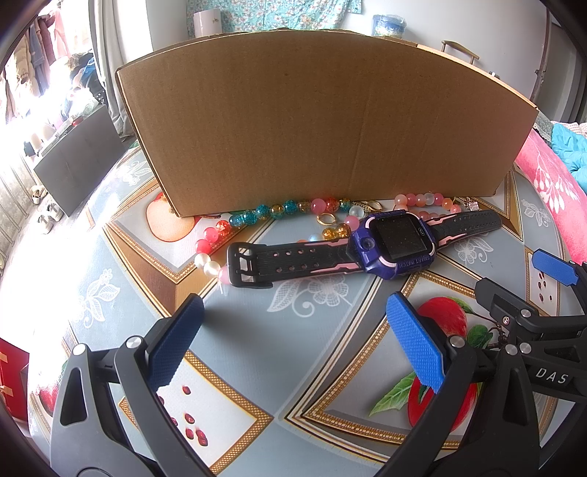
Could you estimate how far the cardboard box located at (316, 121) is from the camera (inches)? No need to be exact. Maybe 4 inches.
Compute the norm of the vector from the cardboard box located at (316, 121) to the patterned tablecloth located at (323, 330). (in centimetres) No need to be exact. ~11 centimetres
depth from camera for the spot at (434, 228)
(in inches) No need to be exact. Looks like 5 inches.
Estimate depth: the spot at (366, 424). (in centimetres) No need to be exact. It's 8 centimetres away.
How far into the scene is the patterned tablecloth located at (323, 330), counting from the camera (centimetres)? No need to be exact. Maybe 12 centimetres.
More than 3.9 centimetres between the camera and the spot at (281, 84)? yes
